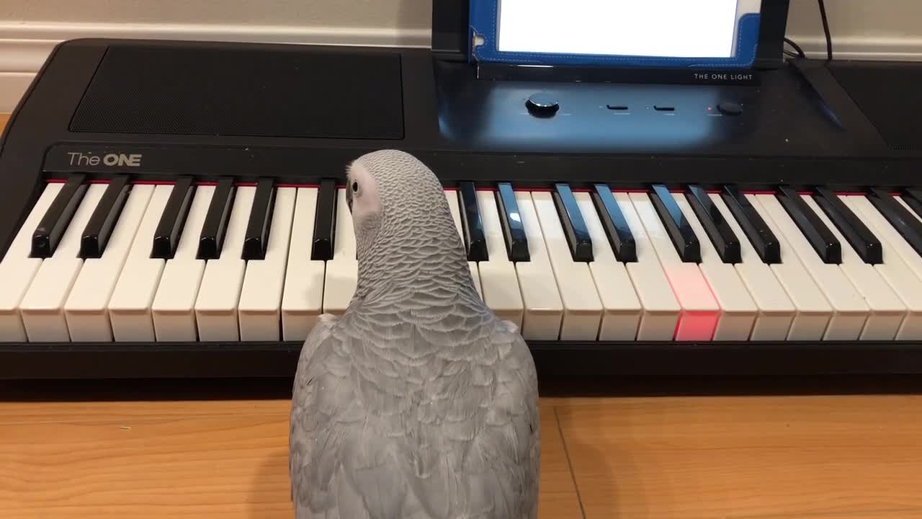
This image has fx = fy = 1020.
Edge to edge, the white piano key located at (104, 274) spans 2 centimeters.
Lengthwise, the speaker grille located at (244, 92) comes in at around 22 centimeters.
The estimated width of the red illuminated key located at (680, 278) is 2 centimeters.
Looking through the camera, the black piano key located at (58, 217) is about 62 centimeters away.
